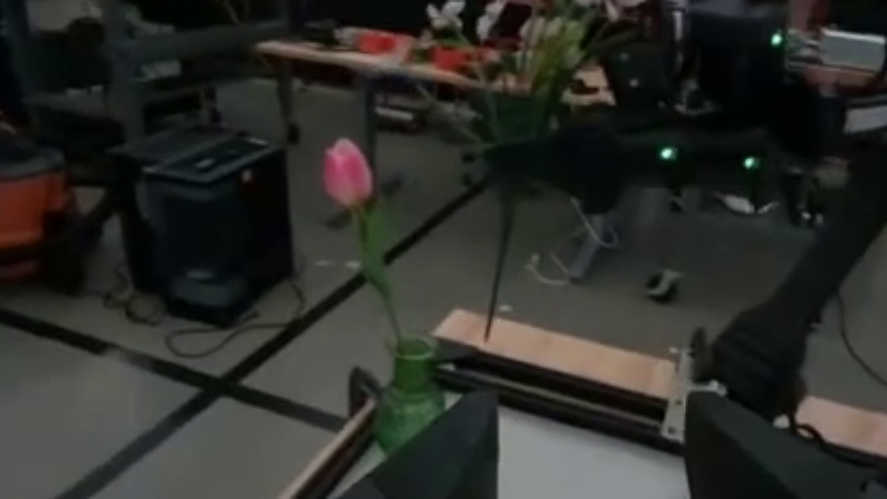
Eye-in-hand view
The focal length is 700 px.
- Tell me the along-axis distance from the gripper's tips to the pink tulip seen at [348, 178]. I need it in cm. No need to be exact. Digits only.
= 42
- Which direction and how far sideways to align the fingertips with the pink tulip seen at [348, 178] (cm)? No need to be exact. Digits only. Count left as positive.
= 15
